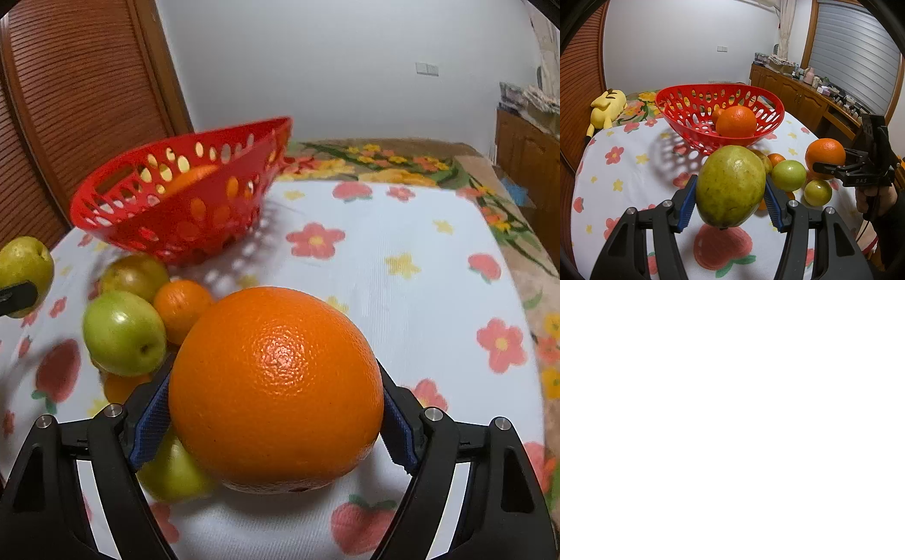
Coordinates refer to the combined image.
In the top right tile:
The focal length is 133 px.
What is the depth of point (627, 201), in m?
0.145
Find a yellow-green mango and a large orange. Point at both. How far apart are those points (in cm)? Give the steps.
Yellow-green mango: at (730, 187), depth ≈ 8.3 cm
Large orange: at (736, 121), depth ≈ 23.8 cm
Difference across the image ≈ 6.8 cm
Depth difference = 23.8 - 8.3 = 15.5 cm
Straight-line distance = sqrt(difference across the image^2 + depth difference^2) = sqrt(6.8^2 + 15.5^2) = 16.9 cm
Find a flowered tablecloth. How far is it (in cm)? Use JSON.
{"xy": [631, 172], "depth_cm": 18.5}
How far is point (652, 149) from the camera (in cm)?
23.7
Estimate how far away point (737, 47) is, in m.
1.728
